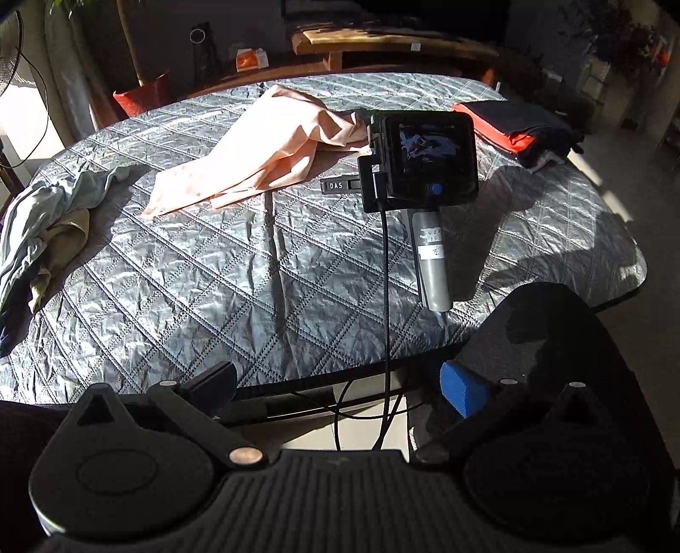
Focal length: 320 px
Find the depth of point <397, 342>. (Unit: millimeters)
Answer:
298 mm
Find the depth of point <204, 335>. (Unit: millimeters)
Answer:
296 mm
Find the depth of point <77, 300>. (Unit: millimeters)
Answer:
311 mm
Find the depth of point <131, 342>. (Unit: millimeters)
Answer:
288 mm
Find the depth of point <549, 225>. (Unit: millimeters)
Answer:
383 mm
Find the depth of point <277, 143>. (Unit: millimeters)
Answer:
378 mm
